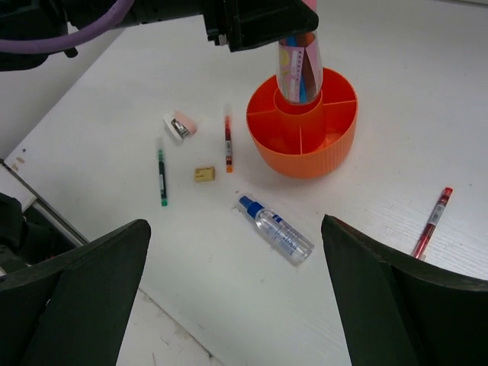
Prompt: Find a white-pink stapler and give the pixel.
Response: (179, 126)

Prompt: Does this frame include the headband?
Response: no

